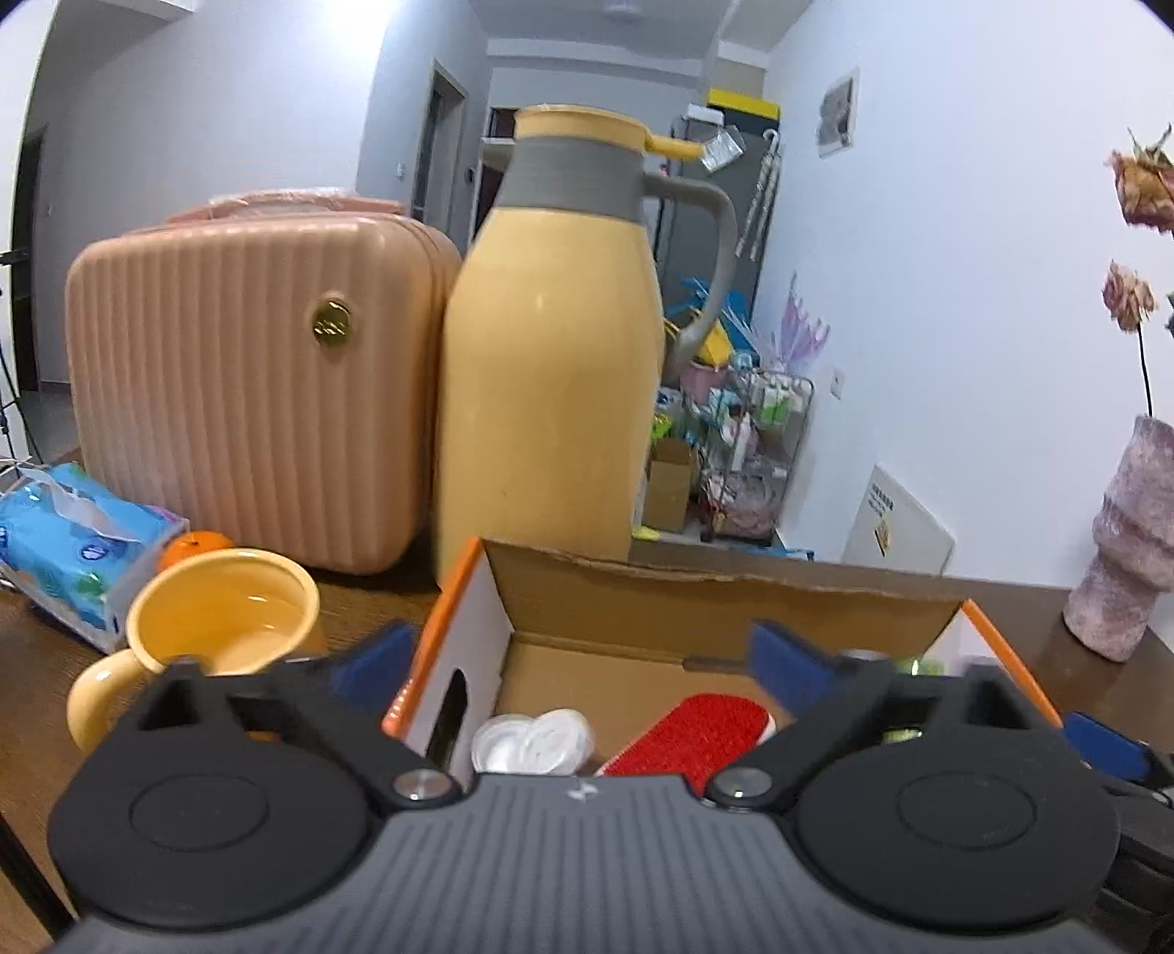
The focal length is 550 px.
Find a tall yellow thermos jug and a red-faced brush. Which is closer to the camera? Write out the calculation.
Tall yellow thermos jug: pixel (547, 381), depth ≈ 29.6 cm
Red-faced brush: pixel (689, 734), depth ≈ 22.5 cm
Depths: 22.5 < 29.6
Answer: red-faced brush
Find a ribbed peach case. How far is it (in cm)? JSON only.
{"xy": [250, 396], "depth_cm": 28.8}
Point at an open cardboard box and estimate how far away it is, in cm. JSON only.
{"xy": [720, 609], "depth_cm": 31.4}
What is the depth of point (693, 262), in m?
2.632
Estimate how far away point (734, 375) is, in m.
2.049
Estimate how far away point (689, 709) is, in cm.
25.1
